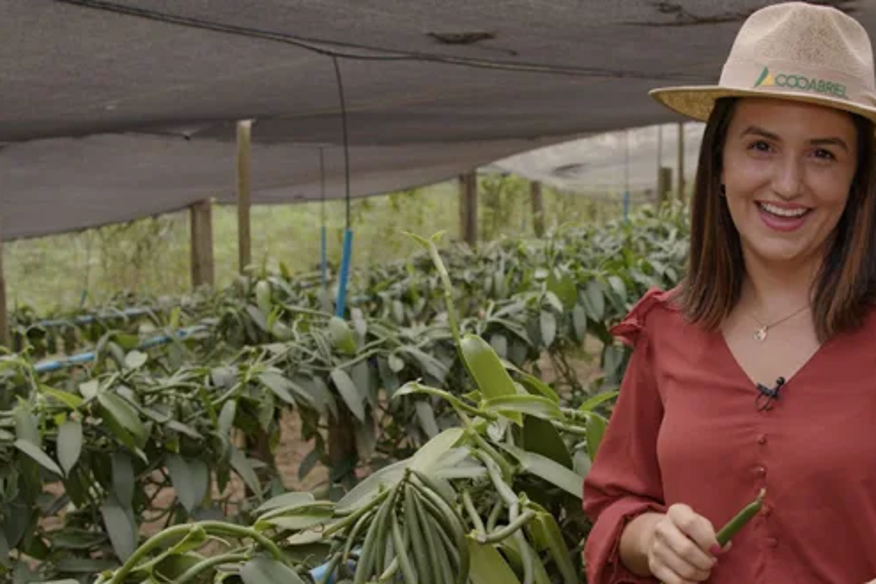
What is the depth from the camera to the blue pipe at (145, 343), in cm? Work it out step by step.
Edges: (33, 368), (200, 330)
Actual size across the line of sight: about 35.7 cm
Size in pixels = sqrt((200 - 33)^2 + (368 - 330)^2) = 171 px
Focal length: about 1330 px
Distance = focal length * actual size / size in pixels = 1330 * 35.7 / 171 = 277.7 cm
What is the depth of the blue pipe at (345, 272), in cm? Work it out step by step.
Edges: (348, 228), (339, 317)
Actual size across the line of sight: about 16.9 cm
Size in pixels = sqrt((348 - 339)^2 + (317 - 228)^2) = 89 px
Distance = focal length * actual size / size in pixels = 1330 * 16.9 / 89 = 252.6 cm
